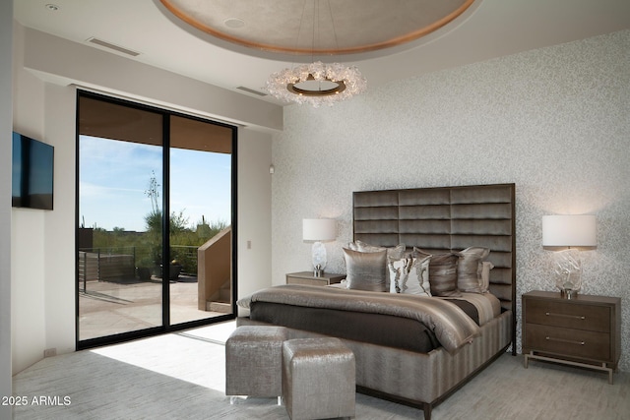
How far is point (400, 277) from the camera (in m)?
4.07
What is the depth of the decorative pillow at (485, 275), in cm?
425.8
